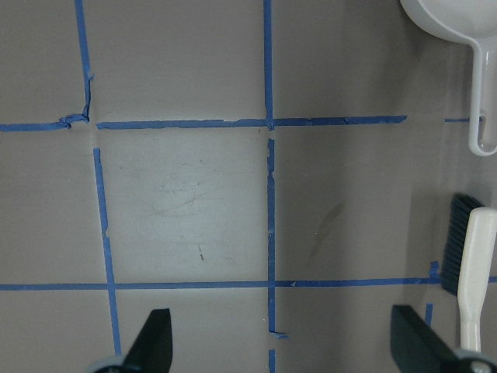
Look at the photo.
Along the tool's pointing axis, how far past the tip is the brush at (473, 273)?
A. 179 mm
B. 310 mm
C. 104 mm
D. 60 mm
B
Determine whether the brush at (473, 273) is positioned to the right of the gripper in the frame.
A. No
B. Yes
B
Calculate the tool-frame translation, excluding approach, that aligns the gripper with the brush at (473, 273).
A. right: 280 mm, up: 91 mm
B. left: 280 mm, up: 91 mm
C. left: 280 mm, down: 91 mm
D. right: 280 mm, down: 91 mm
D
